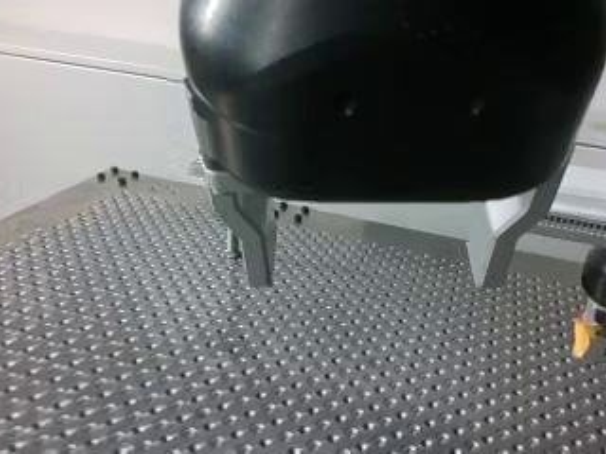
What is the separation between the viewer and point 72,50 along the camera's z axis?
132.2 centimetres

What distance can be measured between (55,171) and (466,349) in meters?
1.210

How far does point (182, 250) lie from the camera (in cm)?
60.8

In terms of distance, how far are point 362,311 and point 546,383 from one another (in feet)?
0.544

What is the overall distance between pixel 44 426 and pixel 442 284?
1.231ft

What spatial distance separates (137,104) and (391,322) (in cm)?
93.7

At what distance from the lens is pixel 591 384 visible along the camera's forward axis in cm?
44.8

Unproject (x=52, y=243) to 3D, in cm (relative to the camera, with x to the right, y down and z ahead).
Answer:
(-25.4, 1.7, 60.1)

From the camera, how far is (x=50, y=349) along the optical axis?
0.447 metres

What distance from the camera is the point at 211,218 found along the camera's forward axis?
2.247 feet

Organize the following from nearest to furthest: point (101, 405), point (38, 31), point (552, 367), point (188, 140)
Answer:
point (101, 405), point (552, 367), point (188, 140), point (38, 31)

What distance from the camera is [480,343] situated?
1.610 feet

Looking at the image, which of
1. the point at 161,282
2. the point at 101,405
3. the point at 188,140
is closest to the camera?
the point at 101,405

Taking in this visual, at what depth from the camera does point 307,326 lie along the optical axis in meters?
0.496

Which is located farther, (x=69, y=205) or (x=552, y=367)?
(x=69, y=205)

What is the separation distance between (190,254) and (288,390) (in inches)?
8.97

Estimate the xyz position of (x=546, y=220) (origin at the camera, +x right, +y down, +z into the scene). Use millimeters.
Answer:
(119, -3, 277)

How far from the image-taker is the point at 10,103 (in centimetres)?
138.0

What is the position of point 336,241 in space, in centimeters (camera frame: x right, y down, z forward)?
(3.8, 1.6, 65.3)

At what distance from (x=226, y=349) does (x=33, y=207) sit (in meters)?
0.344

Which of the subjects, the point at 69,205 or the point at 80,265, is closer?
the point at 80,265

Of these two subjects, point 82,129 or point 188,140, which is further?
point 82,129

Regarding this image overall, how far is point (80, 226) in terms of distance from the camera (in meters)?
0.639
